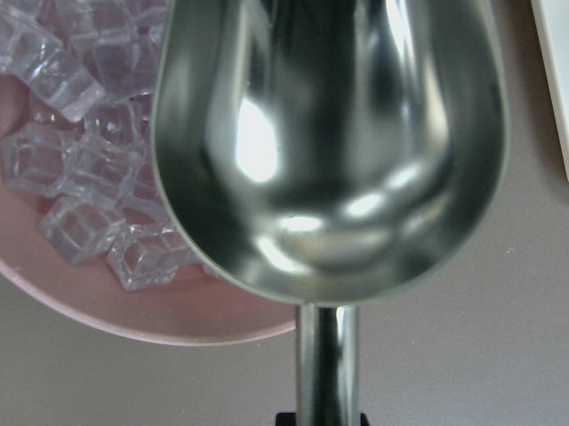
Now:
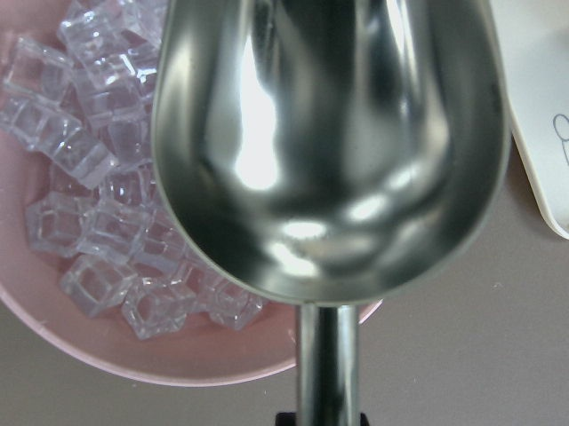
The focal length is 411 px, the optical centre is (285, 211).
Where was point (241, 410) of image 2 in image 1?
[234, 363]
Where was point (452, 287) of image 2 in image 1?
[461, 251]
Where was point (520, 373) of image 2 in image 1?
[522, 340]
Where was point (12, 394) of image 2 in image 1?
out of view
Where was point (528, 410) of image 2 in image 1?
[525, 376]
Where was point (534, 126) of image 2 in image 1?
out of view
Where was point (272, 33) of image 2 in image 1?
out of view
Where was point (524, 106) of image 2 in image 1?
out of view
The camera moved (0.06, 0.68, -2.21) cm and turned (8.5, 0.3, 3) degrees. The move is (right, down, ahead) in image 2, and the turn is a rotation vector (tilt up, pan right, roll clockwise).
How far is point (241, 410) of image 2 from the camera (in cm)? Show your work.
Same point in image 1: (234, 363)
Lens distortion: small
Without the rotation = (234, 363) rotated by (-8.5, -0.3, -3) degrees = (238, 440)
Disparity in y = 440 − 410 = 30 px
Pixels from centre = 440 − 211 = 229 px
Depth = (focal length × move down − pixels from centre × move ahead) ÷ disparity = (411 × 0.68 − 229 × (-2.21)) ÷ 30 = (279.48 − (-506.09)) ÷ 30 = 785.57 ÷ 30 = 26.2 cm
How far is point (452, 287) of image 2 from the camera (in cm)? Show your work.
Same point in image 1: (461, 251)
Lens distortion: small
Without the rotation = (461, 251) rotated by (-8.5, -0.3, -3) degrees = (466, 304)
Disparity in y = 304 − 287 = 17 px
Pixels from centre = 304 − 211 = 93 px
Depth = (focal length × move down − pixels from centre × move ahead) ÷ disparity = (411 × 0.68 − 93 × (-2.21)) ÷ 17 = (279.48 − (-205.53)) ÷ 17 = 485.01 ÷ 17 = 28.5 cm
